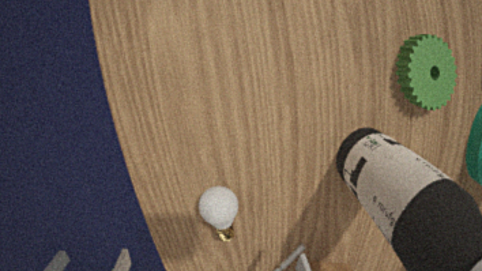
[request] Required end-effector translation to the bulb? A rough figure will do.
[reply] In gripper coordinates, the offset from the fingertips to the bulb is 0 centimeters right, 2 centimeters up and 3 centimeters forward.
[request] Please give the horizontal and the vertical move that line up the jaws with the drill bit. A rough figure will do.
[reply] The horizontal and vertical correction to target the drill bit is 6 centimeters right and 5 centimeters down.
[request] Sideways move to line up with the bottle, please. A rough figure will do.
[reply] The left/right displacement of the bottle relative to the tool tip is 8 centimeters right.
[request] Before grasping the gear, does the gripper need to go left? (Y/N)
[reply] N.
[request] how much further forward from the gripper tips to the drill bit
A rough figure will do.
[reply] The approach depth from the fingertips to the drill bit is about 4 centimeters.
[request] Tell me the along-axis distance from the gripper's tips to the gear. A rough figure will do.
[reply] The approach-axis offset between the TCP and the gear is 3 centimeters.
